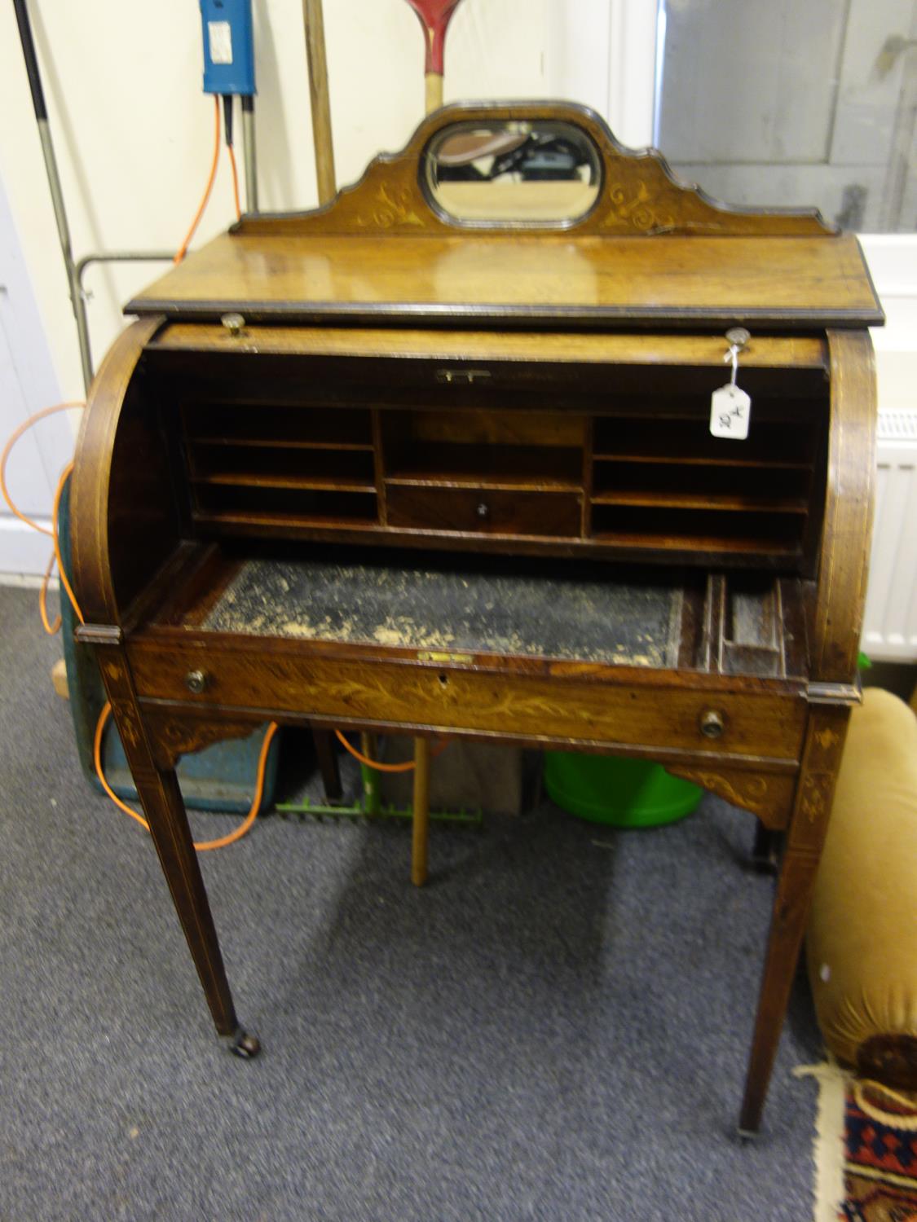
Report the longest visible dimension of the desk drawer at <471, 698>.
about 2.3ft
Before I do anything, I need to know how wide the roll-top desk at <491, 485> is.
about 2.7ft
